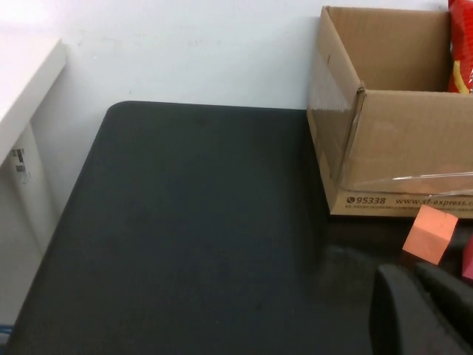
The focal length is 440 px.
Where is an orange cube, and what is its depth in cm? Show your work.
Location: (431, 233)
Edges: (420, 257), (441, 211)
Size in pixels = √((441 - 420)² + (257 - 211)²) = 51 px
Physical size ≈ 4.8 cm
Depth = focal length · physical size / size in pixels = 440 · 4.8 / 51 = 41.4 cm
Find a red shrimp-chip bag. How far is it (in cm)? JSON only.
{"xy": [459, 52], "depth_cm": 51.4}
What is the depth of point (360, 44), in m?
0.555
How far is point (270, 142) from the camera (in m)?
0.570
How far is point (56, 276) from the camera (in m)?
0.394
